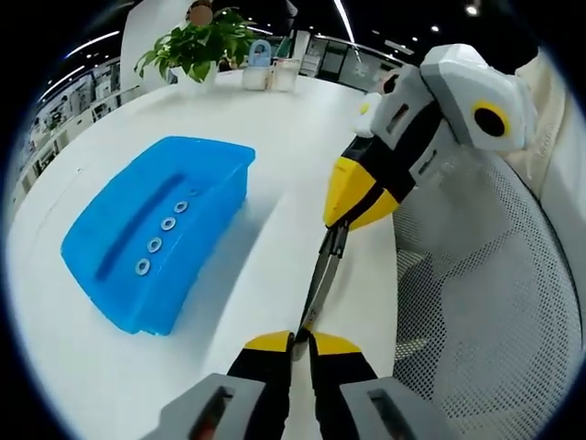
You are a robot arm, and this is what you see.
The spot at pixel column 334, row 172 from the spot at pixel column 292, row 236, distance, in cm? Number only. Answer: 7.7
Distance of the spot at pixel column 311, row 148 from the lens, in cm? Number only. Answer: 28.9
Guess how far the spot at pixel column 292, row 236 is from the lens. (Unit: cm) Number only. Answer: 17.4
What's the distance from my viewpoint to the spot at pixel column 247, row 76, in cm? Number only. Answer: 46.7
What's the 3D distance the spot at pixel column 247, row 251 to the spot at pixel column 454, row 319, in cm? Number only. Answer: 21.2
